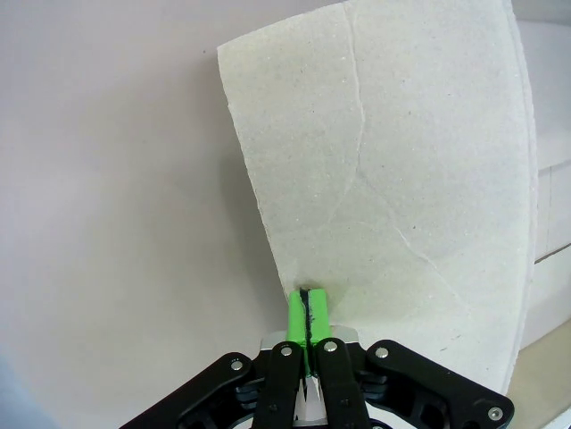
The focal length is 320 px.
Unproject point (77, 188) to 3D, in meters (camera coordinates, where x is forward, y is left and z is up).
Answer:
(0.194, 0.145, 0.021)

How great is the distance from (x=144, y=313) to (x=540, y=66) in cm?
37.5

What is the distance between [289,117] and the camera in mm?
140

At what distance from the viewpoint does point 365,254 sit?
0.15 meters

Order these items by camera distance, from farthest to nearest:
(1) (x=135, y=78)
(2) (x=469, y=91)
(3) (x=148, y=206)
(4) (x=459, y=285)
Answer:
(3) (x=148, y=206) → (1) (x=135, y=78) → (4) (x=459, y=285) → (2) (x=469, y=91)

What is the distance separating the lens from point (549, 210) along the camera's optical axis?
0.22 metres

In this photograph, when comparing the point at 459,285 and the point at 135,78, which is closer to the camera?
the point at 459,285

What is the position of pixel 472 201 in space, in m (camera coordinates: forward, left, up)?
(0.138, -0.091, 0.008)

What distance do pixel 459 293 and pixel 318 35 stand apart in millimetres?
148

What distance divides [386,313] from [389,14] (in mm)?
148

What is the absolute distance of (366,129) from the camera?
0.14 meters

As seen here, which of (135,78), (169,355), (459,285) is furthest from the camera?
(169,355)

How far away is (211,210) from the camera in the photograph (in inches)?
8.10

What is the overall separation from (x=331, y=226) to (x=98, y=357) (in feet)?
0.80

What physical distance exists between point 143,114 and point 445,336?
22.7 cm

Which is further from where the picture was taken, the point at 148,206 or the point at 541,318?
the point at 541,318

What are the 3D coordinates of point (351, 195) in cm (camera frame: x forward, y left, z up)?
(14.7, -3.1, 1.1)

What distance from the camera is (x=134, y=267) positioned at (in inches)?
8.48

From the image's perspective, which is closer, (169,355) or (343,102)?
(343,102)

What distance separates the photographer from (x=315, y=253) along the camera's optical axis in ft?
0.52

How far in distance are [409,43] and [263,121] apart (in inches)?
2.96

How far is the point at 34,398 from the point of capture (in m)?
0.27

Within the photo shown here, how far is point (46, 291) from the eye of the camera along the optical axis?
0.22 metres
